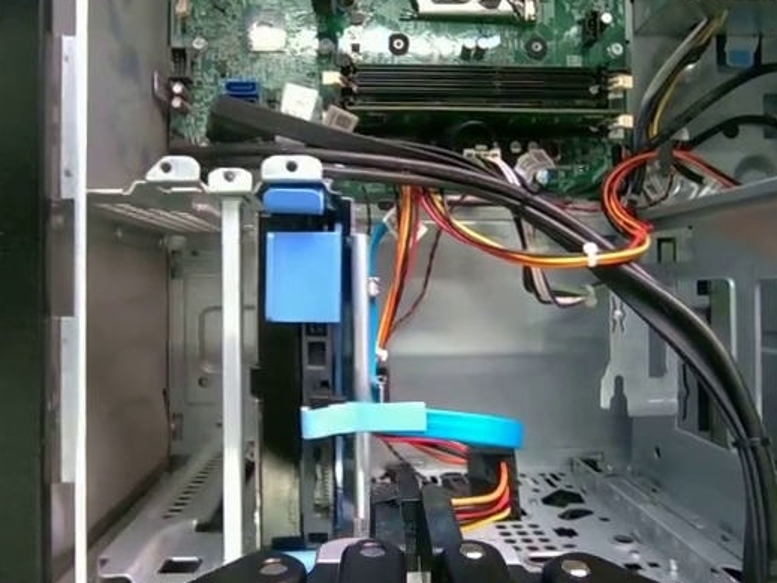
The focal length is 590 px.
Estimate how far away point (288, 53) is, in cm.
31.3
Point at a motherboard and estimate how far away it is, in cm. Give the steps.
Location: (457, 27)
Edges: (171, 41), (625, 41)
Size in pixels = 625 - 171 = 454 px
Actual size ≈ 24.4 cm
Depth = focal length · actual size / size in pixels = 590 · 24.4 / 454 = 31.7 cm
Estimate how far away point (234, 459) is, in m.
0.17
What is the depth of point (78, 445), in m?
0.16
